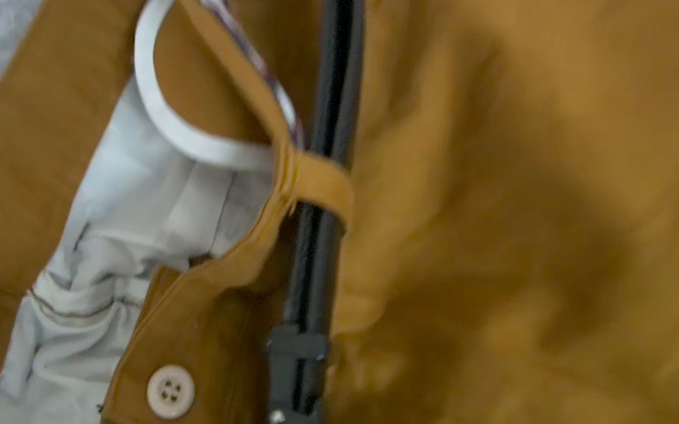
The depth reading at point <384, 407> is 159 mm.
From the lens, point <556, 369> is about 150 mm away.
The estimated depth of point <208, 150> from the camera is 162 mm.
